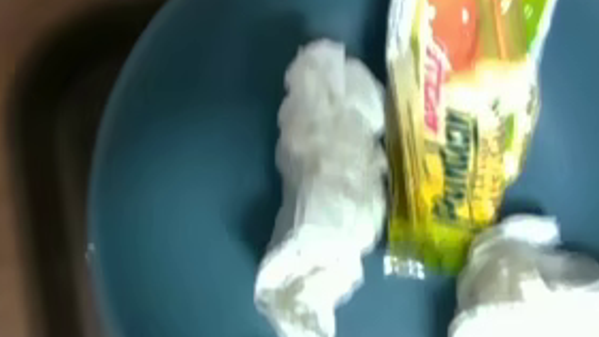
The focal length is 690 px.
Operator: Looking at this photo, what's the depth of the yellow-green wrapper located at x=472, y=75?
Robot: ~0.240 m
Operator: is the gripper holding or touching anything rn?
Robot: Can't tell, no gripper fingers are clearly identifiable in view.
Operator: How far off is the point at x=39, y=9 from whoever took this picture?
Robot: ~0.253 m
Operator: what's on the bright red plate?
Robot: plate is dark blue, not red; crumpled white pieces and a printed packet
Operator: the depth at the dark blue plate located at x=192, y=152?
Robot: ~0.242 m
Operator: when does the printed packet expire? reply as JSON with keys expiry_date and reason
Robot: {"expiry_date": null, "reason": "can't tell, no readable expiry date in the photo"}
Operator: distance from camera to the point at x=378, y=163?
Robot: ~0.230 m
